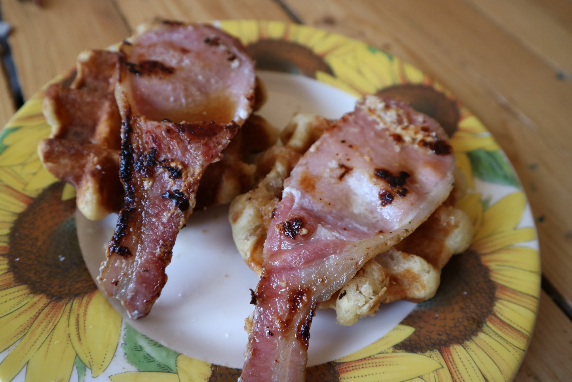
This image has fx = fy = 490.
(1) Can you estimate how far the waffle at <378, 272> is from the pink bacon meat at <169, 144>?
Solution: 10.7 centimetres
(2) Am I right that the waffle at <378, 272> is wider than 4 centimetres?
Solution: Yes
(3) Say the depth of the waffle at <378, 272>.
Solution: 21.0 centimetres
